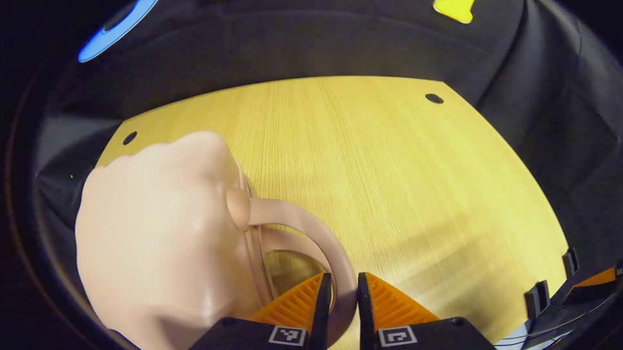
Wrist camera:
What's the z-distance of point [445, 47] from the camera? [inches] 13 inches.
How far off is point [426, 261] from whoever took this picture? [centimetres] 21 centimetres.
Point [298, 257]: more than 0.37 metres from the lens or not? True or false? False.
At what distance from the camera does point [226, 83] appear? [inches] 18 inches.
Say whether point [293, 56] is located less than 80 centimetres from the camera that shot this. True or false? True.
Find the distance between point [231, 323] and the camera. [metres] 0.06 metres.
